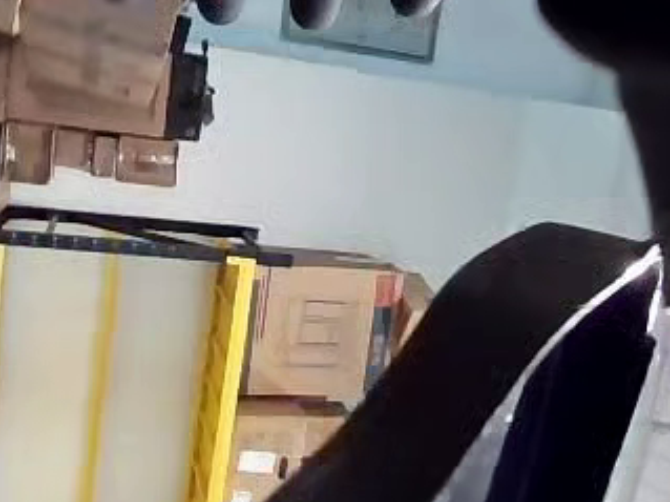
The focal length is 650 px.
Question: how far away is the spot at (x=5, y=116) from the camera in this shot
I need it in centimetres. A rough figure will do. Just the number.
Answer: 153

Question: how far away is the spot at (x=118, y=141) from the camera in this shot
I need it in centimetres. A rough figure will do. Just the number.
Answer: 178

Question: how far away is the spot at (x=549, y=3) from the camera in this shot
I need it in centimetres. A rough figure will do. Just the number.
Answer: 11

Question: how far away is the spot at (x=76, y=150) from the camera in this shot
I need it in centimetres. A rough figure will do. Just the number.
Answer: 173

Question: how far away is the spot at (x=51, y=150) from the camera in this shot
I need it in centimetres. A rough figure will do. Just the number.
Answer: 166

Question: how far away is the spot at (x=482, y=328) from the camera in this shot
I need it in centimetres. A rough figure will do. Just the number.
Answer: 19

